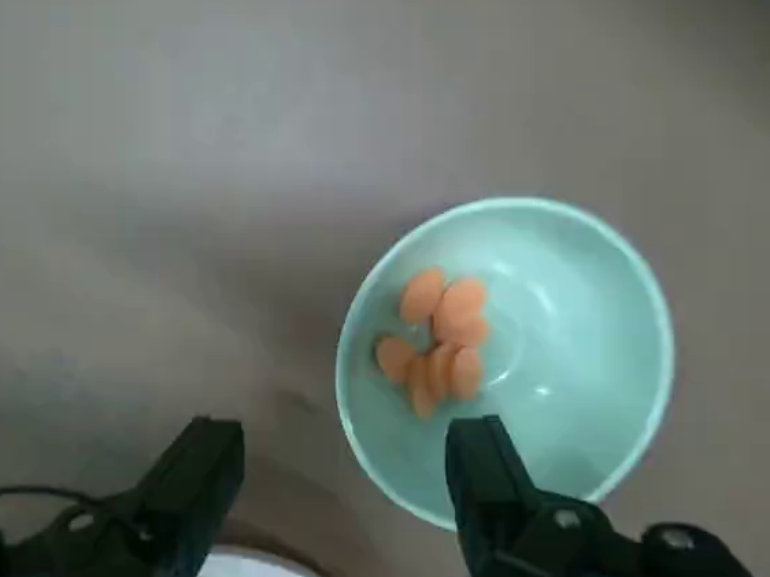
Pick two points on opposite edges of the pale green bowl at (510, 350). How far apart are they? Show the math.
Actual span ≈ 13.1 cm
Edge pixels: (335, 393), (670, 324)
Span in the image = √((670 - 335)² + (393 - 324)²) = 342 px
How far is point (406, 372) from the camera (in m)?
0.228
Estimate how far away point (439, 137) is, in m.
0.228
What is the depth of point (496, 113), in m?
0.229
